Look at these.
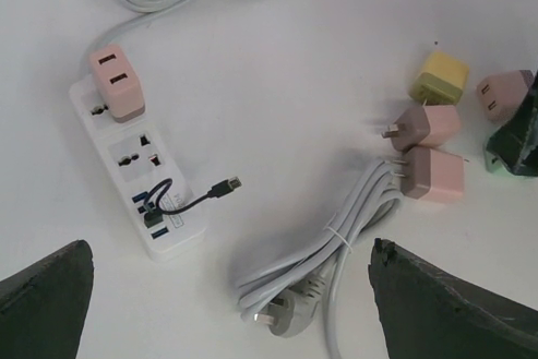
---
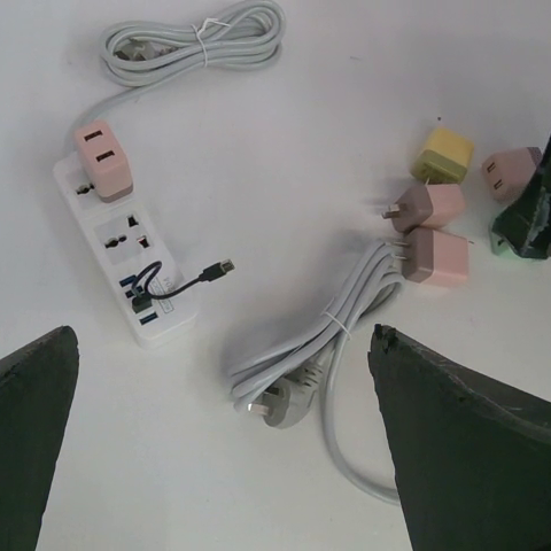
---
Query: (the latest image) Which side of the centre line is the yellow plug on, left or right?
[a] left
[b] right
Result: [b] right
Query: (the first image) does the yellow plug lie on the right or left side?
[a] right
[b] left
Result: [a] right
